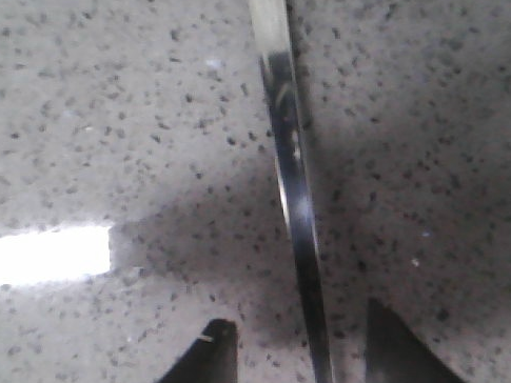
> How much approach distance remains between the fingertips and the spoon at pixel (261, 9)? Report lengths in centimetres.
About 3.6 centimetres.
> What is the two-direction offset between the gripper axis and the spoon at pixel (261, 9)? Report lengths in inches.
Left 0.4 inches; up 2.9 inches.
